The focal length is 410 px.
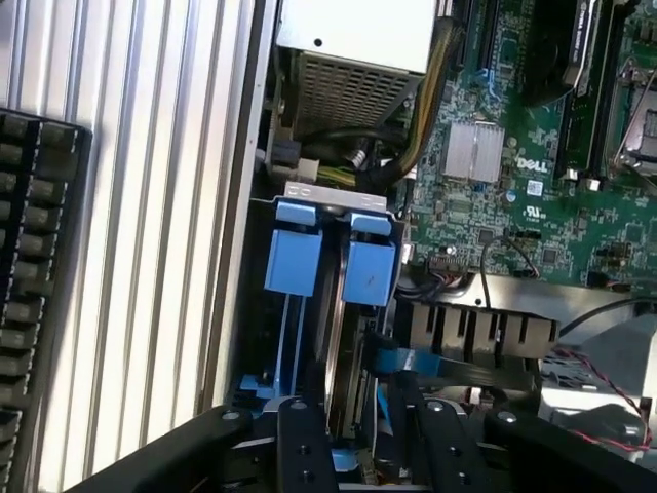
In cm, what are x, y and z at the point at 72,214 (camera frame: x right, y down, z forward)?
(-18.9, -2.7, 29.6)

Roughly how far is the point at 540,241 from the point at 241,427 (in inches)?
12.21

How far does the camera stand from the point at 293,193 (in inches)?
6.78

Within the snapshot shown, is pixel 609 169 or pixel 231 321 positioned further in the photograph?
pixel 609 169

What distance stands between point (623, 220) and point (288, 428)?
36.3cm

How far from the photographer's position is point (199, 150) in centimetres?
31.8

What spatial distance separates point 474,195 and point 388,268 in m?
0.18

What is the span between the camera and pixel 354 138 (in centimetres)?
23.0

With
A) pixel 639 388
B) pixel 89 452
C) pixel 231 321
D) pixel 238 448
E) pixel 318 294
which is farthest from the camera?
pixel 89 452

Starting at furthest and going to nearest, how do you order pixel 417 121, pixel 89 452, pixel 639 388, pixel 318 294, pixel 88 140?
pixel 89 452 > pixel 88 140 > pixel 639 388 > pixel 417 121 > pixel 318 294

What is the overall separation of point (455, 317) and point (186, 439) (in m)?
0.19

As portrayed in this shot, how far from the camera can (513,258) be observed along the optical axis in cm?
32.9

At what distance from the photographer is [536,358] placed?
0.26 metres

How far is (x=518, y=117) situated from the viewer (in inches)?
12.76

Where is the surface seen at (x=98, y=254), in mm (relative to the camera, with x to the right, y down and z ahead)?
(-179, 2, 312)

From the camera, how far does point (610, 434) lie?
0.20 meters

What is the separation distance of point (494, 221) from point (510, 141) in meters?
0.07

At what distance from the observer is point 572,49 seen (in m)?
0.26

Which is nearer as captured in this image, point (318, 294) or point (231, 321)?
point (231, 321)

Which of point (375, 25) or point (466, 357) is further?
point (466, 357)

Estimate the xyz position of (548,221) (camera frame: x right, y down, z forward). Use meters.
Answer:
(0.182, -0.025, 0.331)

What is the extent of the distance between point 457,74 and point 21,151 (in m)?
0.32

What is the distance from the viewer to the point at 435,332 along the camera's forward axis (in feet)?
0.81
